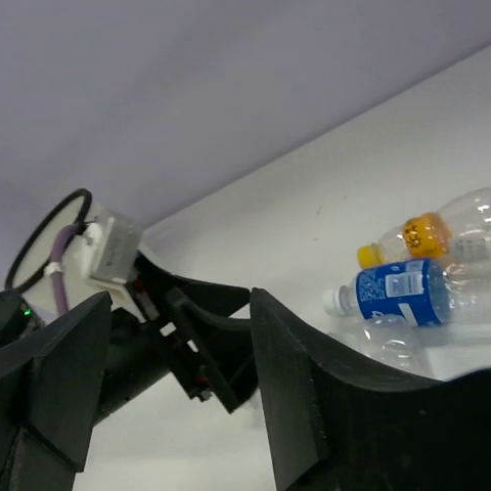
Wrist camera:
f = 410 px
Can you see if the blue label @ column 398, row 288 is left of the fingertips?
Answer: no
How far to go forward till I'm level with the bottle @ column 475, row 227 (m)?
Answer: 0.165 metres
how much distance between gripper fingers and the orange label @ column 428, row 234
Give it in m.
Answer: 0.333 metres
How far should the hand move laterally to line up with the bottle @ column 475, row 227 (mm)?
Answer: right by 260 millimetres
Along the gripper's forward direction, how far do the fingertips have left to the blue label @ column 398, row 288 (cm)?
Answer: 12.6 centimetres
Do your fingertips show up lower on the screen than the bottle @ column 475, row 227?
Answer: yes
